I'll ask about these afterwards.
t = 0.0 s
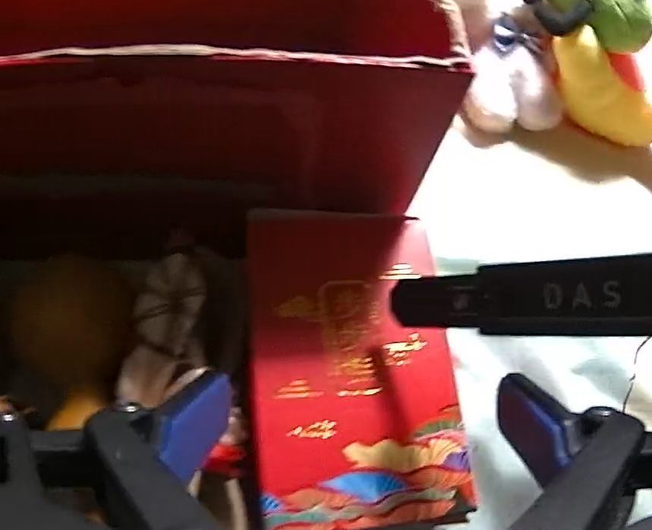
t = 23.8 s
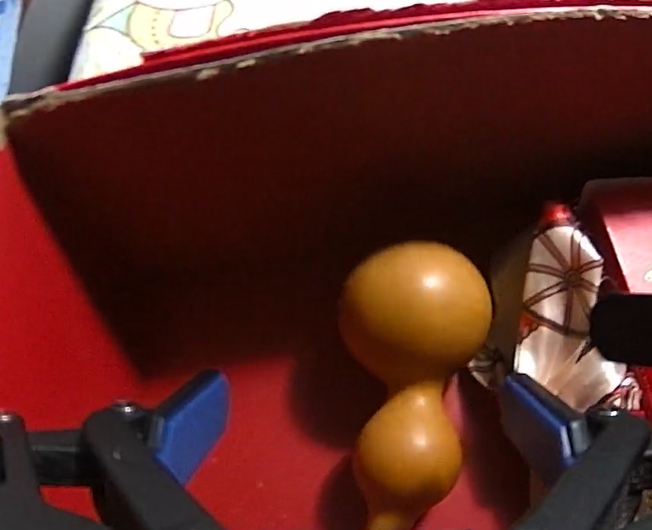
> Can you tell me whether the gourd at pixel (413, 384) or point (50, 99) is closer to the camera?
Point (50, 99)
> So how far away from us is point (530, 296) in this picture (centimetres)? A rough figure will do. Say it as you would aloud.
Twenty centimetres
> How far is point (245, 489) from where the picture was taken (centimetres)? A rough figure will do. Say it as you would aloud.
Twenty-two centimetres
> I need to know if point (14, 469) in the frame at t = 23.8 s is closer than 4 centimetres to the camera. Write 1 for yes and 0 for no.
0
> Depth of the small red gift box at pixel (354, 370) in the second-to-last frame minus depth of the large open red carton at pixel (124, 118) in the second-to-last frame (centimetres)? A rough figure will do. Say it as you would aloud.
Four centimetres
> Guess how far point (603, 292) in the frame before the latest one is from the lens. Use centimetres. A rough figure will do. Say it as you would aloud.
Thirteen centimetres
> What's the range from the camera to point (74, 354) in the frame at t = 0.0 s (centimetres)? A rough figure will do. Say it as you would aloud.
Twenty centimetres
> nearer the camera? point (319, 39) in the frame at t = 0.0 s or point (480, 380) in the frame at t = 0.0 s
Point (480, 380) in the frame at t = 0.0 s
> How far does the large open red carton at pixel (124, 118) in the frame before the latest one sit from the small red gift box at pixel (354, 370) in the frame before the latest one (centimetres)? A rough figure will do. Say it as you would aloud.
Thirteen centimetres
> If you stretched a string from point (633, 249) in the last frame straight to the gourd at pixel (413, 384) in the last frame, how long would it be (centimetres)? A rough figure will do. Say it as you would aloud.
Ten centimetres
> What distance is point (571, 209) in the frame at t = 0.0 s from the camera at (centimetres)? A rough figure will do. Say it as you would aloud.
Thirty-four centimetres
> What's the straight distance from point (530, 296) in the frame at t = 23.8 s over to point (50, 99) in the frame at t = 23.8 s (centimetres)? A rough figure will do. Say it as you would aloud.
Eighteen centimetres
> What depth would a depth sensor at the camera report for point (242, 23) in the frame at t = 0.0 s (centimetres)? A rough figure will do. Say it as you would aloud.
Thirty-six centimetres
